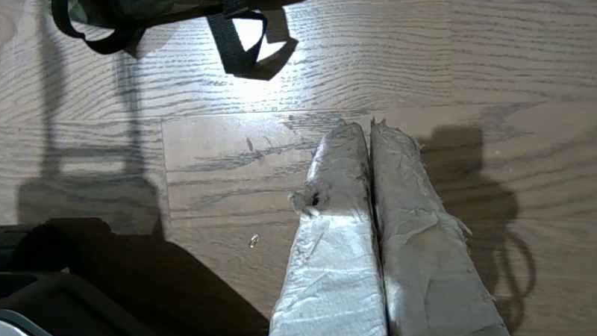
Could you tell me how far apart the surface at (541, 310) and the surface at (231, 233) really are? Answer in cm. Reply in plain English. The 3D distance between the surface at (541, 310) and the surface at (231, 233) comes to 37 cm.
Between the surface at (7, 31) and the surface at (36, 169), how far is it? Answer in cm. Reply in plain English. The direct distance between the surface at (36, 169) and the surface at (7, 31) works out to 16 cm.
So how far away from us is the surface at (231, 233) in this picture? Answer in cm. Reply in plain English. The range from the camera to the surface at (231, 233) is 56 cm.
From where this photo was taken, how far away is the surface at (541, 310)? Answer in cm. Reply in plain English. Seen from the camera, the surface at (541, 310) lies at a depth of 54 cm.
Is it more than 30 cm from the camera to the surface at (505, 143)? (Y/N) Y.
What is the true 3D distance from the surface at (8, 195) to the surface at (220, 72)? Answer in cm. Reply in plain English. Going straight from the surface at (8, 195) to the surface at (220, 72) covers 29 cm.
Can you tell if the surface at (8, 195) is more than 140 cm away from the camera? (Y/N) N.
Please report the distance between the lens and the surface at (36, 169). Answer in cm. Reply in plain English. Seen from the camera, the surface at (36, 169) lies at a depth of 57 cm.
